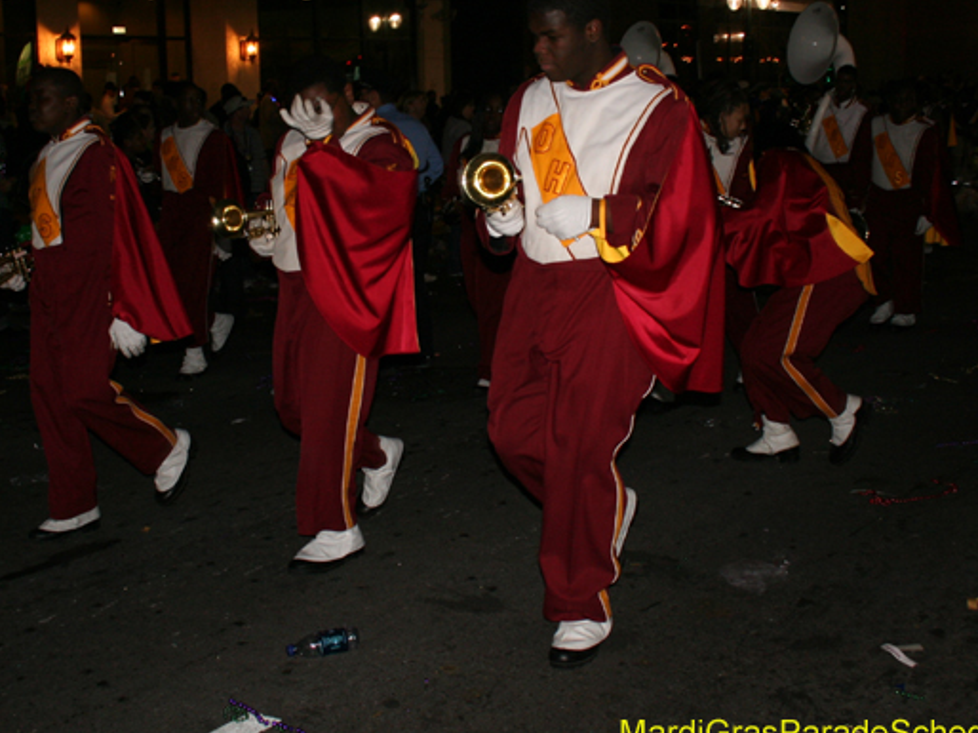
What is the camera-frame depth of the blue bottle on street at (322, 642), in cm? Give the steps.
Edge pixels: (286, 650), (358, 636)
Physical span parallel to the image plane ≈ 25.6 cm
Apparent span = √((358 − 286)² + (650 − 636)²) = 73 px
Focal length ≈ 1070 px
Distance from the camera = focal length × physical span / apparent span = 1070 × 25.6 / 73 = 375.2 cm
